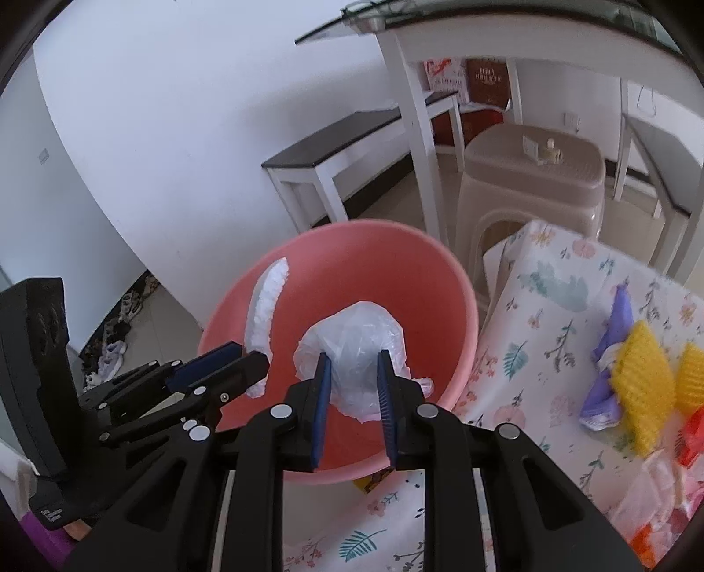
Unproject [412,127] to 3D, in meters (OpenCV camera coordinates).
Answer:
(0.117, -0.322, 0.458)

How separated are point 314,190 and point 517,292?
3.195 ft

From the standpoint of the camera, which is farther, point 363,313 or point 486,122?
point 486,122

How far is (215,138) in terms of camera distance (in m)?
0.682

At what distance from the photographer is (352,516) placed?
0.118 m

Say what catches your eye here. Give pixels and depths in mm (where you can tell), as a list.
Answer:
- purple wrapper (610, 352)
- crumpled plastic bag (352, 335): 114 mm
- floral cloth (541, 317): 166 mm

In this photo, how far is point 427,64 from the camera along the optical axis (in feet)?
3.502

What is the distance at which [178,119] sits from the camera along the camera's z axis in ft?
1.861

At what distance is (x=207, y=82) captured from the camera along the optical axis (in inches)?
22.30

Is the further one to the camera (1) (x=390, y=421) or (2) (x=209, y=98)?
(2) (x=209, y=98)

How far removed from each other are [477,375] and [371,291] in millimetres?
148

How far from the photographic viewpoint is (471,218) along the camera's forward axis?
1.535 feet

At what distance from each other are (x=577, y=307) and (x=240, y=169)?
0.937 metres

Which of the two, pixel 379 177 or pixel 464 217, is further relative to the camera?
pixel 379 177

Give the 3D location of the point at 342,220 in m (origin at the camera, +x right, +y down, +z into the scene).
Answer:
(-0.031, -0.209, 0.787)

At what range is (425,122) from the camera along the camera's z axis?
1.476ft

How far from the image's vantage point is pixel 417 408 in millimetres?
77

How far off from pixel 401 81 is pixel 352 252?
38.2cm
